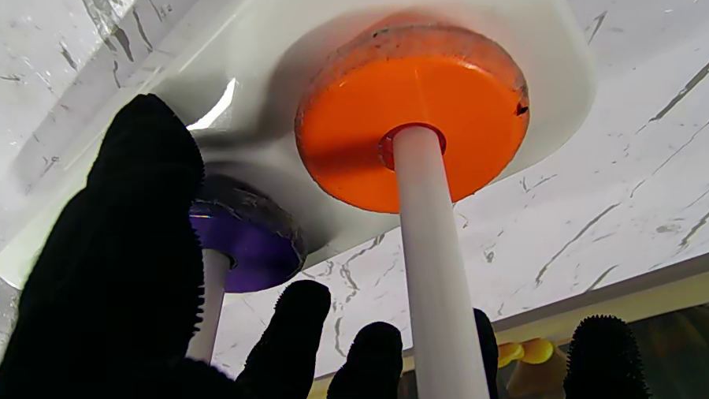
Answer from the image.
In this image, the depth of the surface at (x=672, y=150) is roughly 7.4 inches.
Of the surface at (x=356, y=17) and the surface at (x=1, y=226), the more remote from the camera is the surface at (x=1, y=226).
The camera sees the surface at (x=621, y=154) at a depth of 7.4 inches.
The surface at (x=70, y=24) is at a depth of 4.6 inches.
